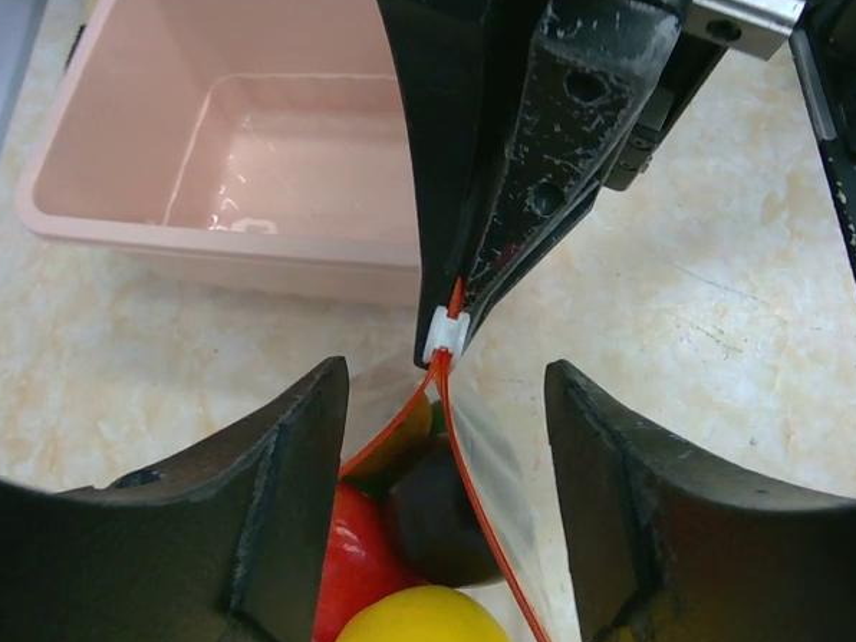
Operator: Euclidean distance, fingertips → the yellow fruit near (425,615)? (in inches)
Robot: approx. 4.2 in
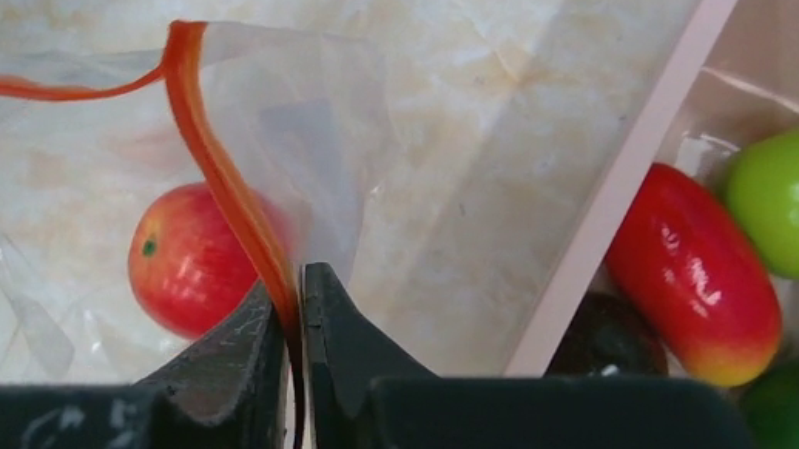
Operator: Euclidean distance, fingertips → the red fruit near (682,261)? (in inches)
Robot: approx. 9.0 in
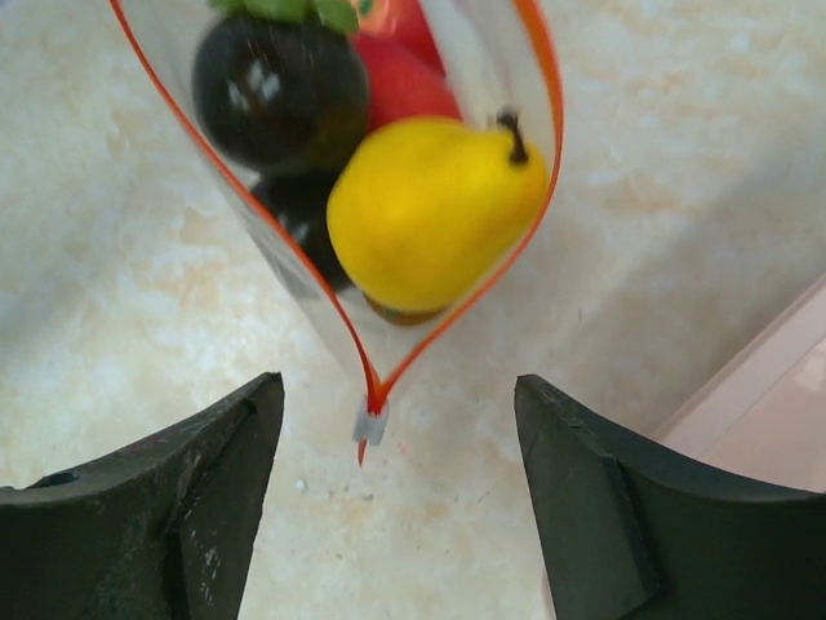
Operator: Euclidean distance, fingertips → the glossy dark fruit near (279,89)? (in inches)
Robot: approx. 3.9 in
